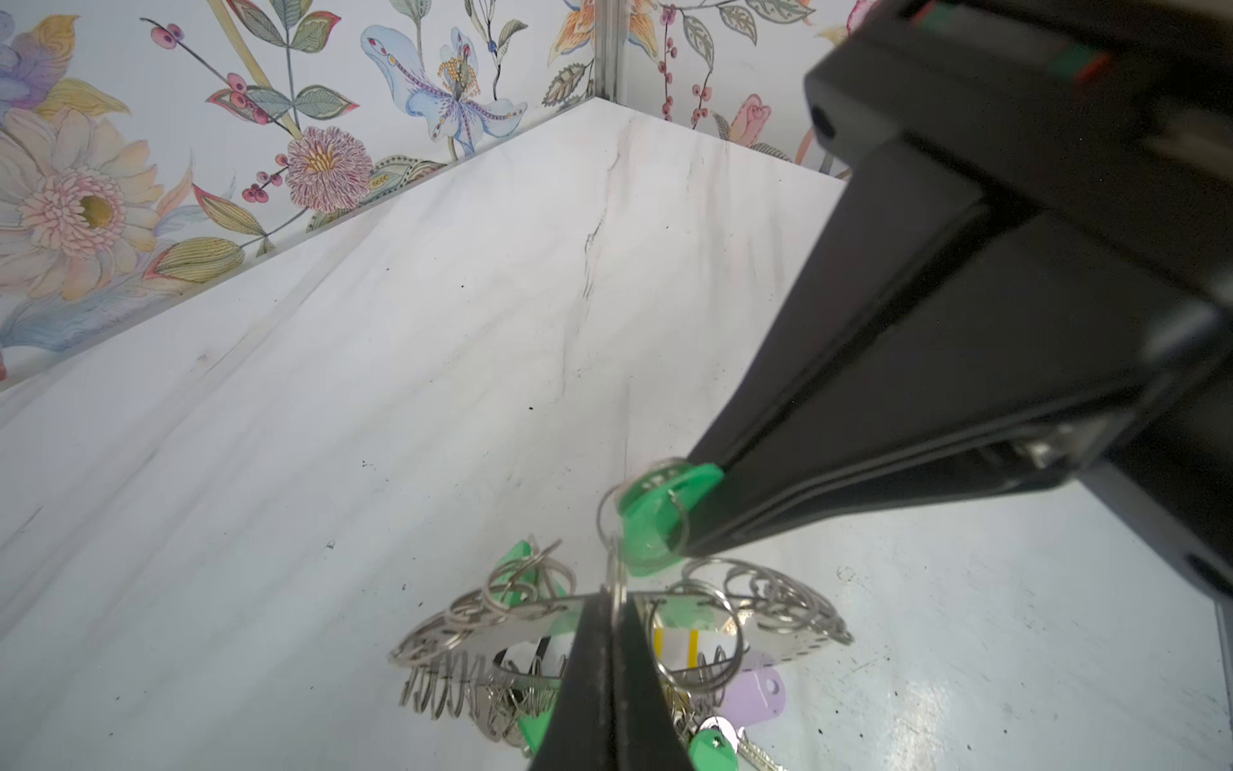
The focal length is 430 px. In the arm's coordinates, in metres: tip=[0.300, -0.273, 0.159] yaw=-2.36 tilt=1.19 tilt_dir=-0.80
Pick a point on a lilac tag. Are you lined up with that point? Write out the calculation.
Lilac tag: pixel (755, 700)
Going straight down, the gripper lands at: (600, 712)
Error right in the image: about 0.074 m
Error up in the image: about 0.002 m
Image right, in the arm's axes = (cos(yaw), sin(yaw)) = (cos(-2.36), sin(-2.36)) = (-0.710, -0.704)
Image up, in the arm's axes = (-sin(yaw), cos(yaw)) = (0.704, -0.710)
Move = error right * image right + error up * image up = 0.074 * (-0.710, -0.704) + 0.002 * (0.704, -0.710) = (-0.051, -0.054) m
Target = tip + move = (0.300, -0.273) + (-0.051, -0.054) = (0.249, -0.327) m
Length of the move = sqrt((-0.051)^2 + (-0.054)^2) = 0.074 m
Lined up (within 0.02 m)? 0.074 >= 0.02, so no
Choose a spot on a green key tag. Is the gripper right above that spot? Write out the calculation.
Green key tag: pixel (648, 509)
Going straight down, the gripper lands at: (600, 712)
Error right in the image: about 0.008 m
Error up in the image: about 0.012 m
Image right, in the arm's axes = (cos(yaw), sin(yaw)) = (cos(-2.36), sin(-2.36)) = (-0.710, -0.704)
Image up, in the arm's axes = (-sin(yaw), cos(yaw)) = (0.704, -0.710)
Move = error right * image right + error up * image up = 0.008 * (-0.710, -0.704) + 0.012 * (0.704, -0.710) = (0.003, -0.014) m
Target = tip + move = (0.300, -0.273) + (0.003, -0.014) = (0.303, -0.287) m
Length of the move = sqrt(0.003^2 + (-0.014)^2) = 0.014 m
Lined up (within 0.02 m)? 0.014 < 0.02, so yes
